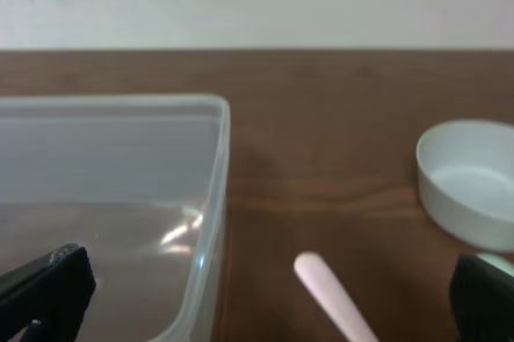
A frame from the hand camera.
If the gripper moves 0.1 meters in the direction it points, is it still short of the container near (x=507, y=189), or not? yes
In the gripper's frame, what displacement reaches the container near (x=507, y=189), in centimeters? 20.9 to the right, 10.0 down, 20.8 forward
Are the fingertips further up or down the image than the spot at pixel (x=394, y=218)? down
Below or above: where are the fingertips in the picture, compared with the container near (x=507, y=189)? below
